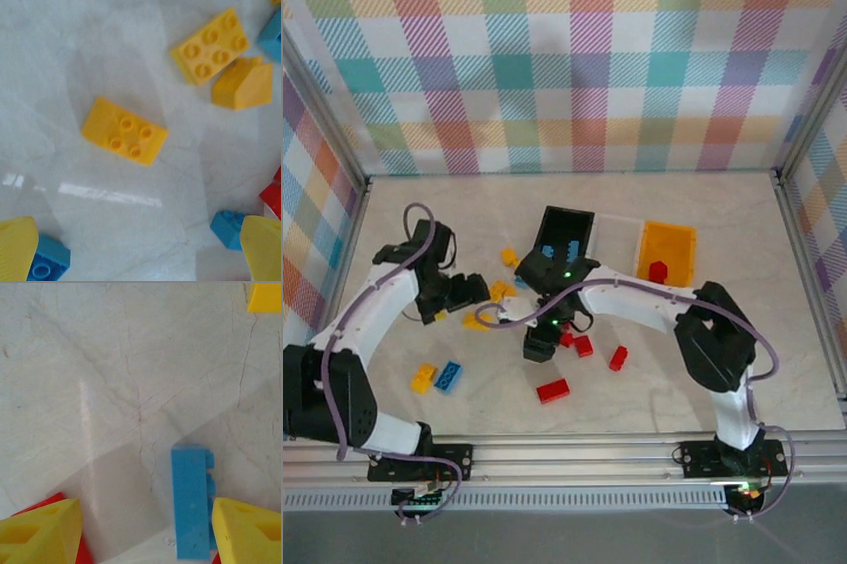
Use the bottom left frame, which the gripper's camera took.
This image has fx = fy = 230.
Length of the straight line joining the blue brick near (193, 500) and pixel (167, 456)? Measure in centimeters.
4 centimeters

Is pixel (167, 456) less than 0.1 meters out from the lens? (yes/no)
no

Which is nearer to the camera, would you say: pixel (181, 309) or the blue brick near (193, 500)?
the blue brick near (193, 500)

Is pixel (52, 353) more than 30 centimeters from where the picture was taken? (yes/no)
no

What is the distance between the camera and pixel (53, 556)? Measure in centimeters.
7 centimeters

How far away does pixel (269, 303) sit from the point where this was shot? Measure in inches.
6 inches

